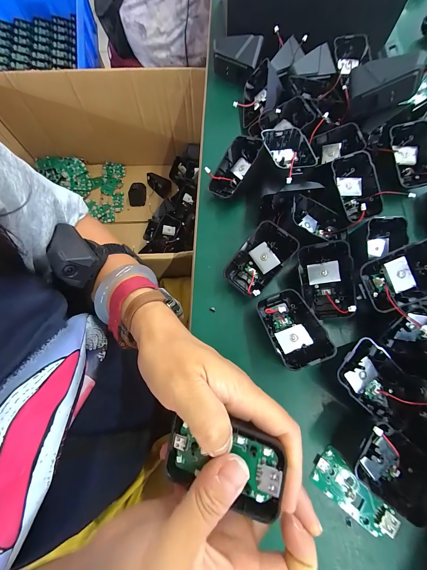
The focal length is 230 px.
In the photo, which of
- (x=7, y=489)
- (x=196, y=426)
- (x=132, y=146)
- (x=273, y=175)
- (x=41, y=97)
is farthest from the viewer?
(x=132, y=146)

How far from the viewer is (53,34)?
882 mm

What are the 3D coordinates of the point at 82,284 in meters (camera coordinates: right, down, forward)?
(-0.117, 0.000, 0.206)

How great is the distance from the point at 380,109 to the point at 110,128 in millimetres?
590

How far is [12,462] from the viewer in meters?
0.149

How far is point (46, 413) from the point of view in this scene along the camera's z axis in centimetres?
16.6

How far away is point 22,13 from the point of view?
0.872 m

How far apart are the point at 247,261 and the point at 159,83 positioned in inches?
19.77

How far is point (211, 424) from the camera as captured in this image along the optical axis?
121 millimetres

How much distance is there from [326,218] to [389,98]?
0.151 metres

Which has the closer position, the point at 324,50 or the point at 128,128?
the point at 324,50

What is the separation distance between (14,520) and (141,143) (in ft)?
2.365

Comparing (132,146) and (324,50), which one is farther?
(132,146)

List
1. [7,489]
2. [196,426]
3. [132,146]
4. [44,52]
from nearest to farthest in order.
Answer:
[196,426], [7,489], [132,146], [44,52]

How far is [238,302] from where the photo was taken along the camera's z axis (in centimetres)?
24.1

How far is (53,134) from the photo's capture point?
597 millimetres

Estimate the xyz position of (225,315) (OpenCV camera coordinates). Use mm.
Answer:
(13, 31, 237)

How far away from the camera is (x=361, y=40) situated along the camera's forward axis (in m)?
0.303

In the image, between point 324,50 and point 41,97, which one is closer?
point 324,50

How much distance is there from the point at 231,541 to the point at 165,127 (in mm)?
720

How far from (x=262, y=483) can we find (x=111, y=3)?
975 millimetres

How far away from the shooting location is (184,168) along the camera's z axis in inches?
24.72

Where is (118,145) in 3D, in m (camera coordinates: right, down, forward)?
(-0.259, -0.380, 0.634)
